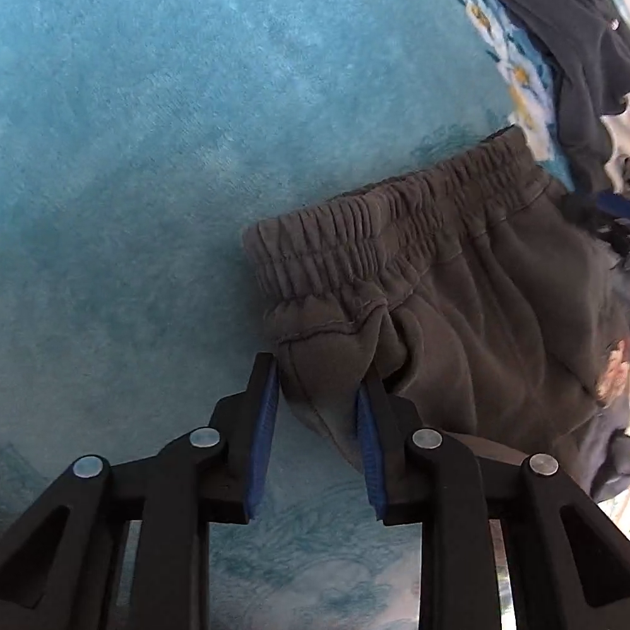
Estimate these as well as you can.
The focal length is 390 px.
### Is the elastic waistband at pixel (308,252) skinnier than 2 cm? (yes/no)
No

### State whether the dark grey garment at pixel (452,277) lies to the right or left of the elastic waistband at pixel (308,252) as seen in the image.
Right

